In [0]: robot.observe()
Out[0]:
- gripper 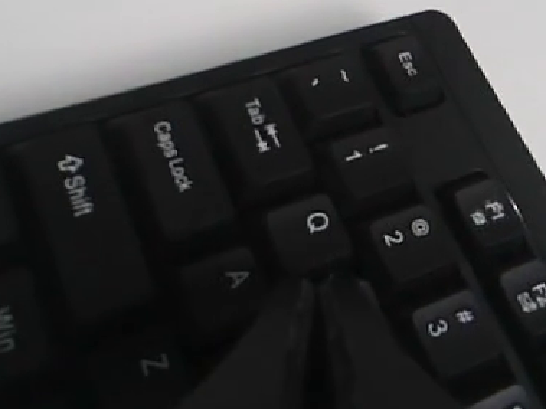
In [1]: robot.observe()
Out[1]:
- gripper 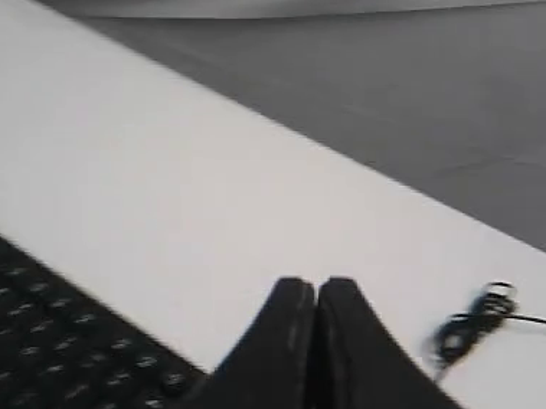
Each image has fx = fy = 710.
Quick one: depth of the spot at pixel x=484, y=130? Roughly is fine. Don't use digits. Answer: One hundred four centimetres.
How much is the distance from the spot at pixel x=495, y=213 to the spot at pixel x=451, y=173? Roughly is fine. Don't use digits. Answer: Nine centimetres.
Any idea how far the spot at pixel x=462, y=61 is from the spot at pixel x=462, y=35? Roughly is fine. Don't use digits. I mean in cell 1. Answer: Four centimetres.
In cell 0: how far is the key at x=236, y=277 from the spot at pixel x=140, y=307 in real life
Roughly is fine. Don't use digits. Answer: Two centimetres.
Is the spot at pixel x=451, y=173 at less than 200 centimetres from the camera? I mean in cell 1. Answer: Yes.
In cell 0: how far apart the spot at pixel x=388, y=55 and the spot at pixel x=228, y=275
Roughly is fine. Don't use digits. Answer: Six centimetres.
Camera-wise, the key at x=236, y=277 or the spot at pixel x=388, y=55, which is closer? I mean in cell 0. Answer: The key at x=236, y=277.
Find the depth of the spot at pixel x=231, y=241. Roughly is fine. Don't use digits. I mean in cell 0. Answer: Fourteen centimetres.
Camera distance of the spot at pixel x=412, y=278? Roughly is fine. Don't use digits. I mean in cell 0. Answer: Fourteen centimetres.
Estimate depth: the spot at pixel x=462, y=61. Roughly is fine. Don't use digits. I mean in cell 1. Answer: One hundred one centimetres.
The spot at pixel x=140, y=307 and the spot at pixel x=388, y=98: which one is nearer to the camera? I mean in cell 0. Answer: The spot at pixel x=140, y=307.
